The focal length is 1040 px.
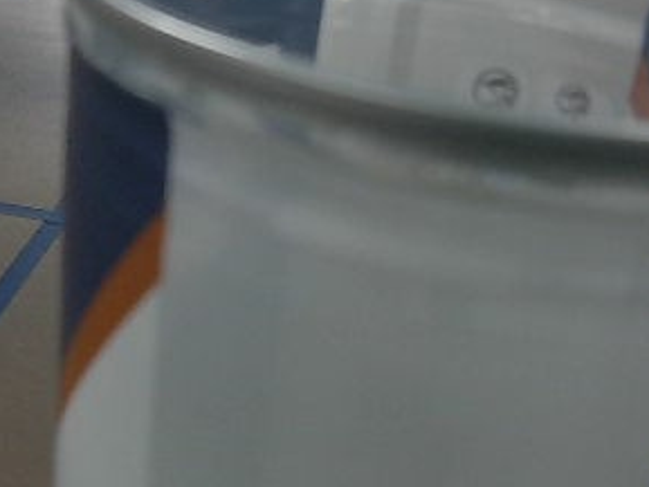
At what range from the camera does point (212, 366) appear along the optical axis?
107 millimetres

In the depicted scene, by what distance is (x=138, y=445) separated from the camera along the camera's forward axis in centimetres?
11.2

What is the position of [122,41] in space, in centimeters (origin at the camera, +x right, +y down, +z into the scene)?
(-2.0, -2.1, 10.4)

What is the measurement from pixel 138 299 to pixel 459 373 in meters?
0.034

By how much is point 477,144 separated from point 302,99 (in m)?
0.017

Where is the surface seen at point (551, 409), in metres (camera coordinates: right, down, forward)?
(0.024, 0.018, 0.113)

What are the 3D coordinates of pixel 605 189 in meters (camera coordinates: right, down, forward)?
(0.028, -0.005, 0.105)

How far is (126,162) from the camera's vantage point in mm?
107

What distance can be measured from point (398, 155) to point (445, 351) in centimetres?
2.1

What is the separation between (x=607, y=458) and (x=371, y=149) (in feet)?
0.154

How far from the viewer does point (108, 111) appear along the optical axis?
0.108 meters

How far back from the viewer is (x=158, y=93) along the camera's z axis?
103mm

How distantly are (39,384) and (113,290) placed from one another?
0.281m

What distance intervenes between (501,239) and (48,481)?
0.867ft

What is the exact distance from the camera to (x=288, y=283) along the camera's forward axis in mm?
104

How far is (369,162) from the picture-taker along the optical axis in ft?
0.331

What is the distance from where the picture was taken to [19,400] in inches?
14.39

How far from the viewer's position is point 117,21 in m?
0.104
